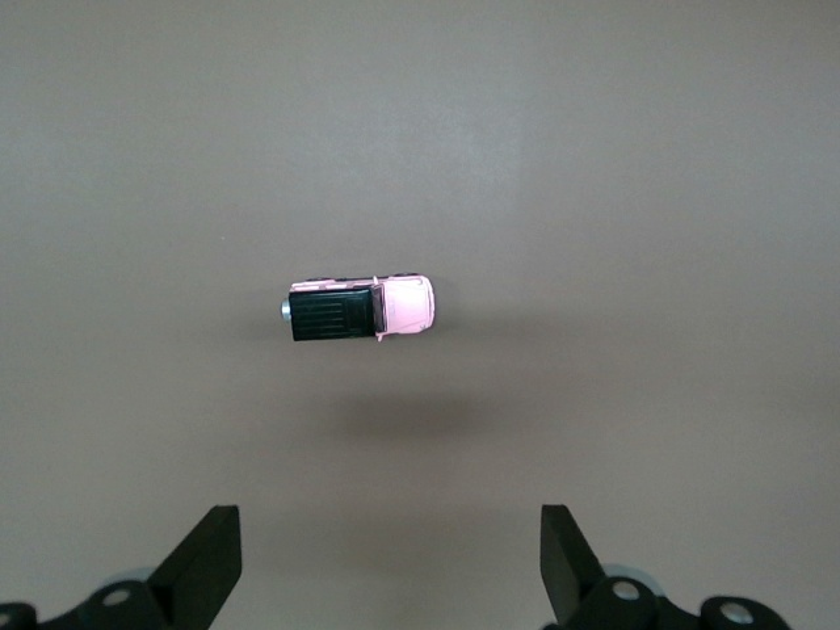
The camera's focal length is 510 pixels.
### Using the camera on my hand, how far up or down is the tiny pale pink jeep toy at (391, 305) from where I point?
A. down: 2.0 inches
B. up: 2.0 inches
B.

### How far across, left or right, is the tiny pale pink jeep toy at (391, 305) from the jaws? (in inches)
left: 0.7 inches

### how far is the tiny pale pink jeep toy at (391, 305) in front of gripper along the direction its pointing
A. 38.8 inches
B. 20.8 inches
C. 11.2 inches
C.

